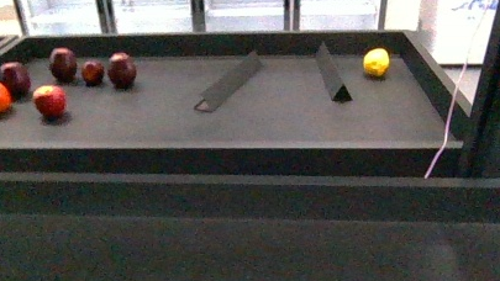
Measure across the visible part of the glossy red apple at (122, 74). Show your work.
True size ≈ 9.7 cm
Edge pixels: (122, 52), (122, 88)
Size in the image = 88 − 52 = 36 px
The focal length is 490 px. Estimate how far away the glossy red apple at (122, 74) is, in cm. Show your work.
Depth = focal length × true size / size in the image = 490 × 9.7 / 36 = 132.0 cm
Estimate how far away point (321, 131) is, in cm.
107.8
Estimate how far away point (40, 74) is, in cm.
145.0
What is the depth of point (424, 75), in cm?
128.0
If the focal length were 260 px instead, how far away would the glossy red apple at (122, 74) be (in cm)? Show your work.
Depth = focal length × true size / size in the image = 260 × 9.7 / 36 = 70.1 cm
